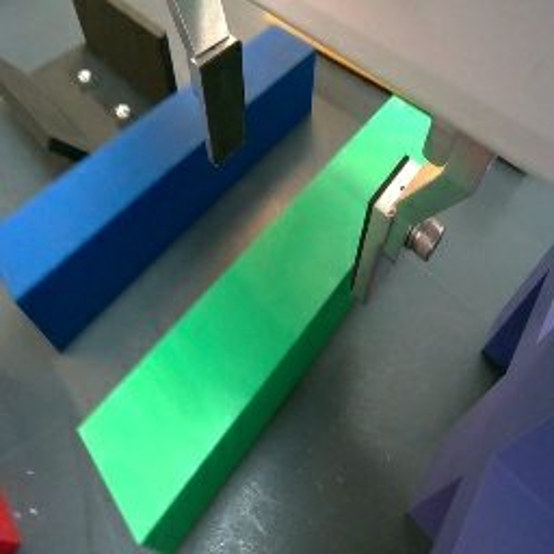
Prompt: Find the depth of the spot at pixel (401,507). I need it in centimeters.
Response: 13.4 centimeters

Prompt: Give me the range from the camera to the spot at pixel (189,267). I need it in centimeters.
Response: 18.7 centimeters

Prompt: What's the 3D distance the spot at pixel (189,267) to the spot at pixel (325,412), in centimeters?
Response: 9.3 centimeters

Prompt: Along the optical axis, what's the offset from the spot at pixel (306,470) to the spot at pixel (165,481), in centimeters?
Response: -3.6 centimeters

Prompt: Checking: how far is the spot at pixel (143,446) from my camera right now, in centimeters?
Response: 11.0 centimeters

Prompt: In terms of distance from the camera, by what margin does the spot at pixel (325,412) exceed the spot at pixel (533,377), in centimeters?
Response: 7.0 centimeters

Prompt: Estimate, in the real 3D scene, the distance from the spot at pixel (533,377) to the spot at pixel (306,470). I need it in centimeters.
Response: 8.8 centimeters

